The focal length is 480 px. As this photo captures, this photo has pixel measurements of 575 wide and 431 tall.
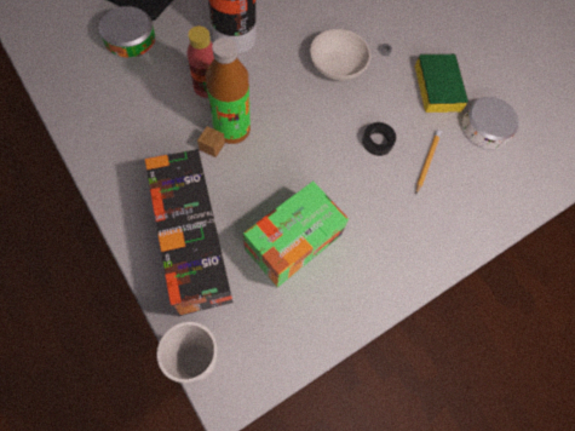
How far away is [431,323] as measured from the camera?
129.5 cm

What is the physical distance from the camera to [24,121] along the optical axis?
147.5 cm

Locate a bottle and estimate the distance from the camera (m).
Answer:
(199, 58), 0.717 m

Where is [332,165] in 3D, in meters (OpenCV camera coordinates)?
(0.071, -0.079, 0.762)

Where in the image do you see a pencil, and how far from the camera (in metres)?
[429, 160], 0.764 metres

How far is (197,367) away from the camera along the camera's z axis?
628mm

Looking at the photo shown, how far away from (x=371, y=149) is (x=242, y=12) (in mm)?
293

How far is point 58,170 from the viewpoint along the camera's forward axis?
55.83 inches

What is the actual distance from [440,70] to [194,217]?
484mm

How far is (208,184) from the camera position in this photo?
737 mm

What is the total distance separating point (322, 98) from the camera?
2.662 ft

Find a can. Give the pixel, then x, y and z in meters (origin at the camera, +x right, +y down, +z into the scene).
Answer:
(127, 32), at (-0.259, -0.298, 0.799)

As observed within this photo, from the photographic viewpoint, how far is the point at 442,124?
31.67 inches

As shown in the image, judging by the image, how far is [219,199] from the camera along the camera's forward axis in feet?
2.389

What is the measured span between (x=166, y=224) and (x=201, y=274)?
0.083m

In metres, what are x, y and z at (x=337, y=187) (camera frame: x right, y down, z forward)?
(0.077, -0.044, 0.747)

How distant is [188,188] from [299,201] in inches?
5.95
